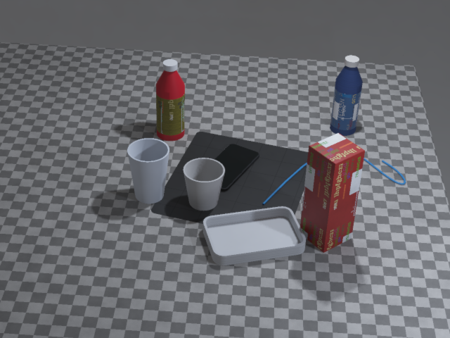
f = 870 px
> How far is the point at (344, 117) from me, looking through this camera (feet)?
The depth is 6.2 ft.
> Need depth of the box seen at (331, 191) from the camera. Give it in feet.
Estimated at 5.0 ft.
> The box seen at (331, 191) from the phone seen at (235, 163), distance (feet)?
It's about 1.1 ft.
